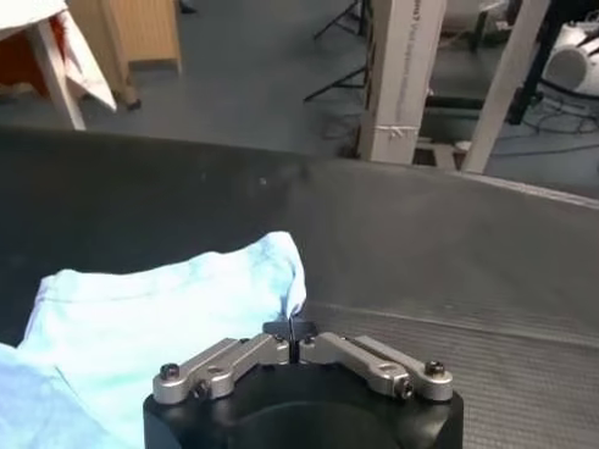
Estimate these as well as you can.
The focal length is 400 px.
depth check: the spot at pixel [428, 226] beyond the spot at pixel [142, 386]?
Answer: Yes.
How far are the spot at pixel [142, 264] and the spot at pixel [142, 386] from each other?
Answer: 11.1 cm.
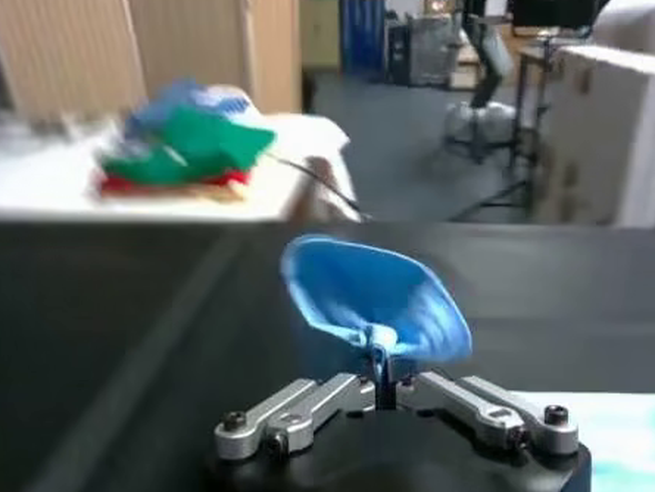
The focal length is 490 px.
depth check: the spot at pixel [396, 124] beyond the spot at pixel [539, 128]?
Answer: Yes.
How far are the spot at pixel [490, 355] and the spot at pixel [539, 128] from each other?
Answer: 189.2 cm.
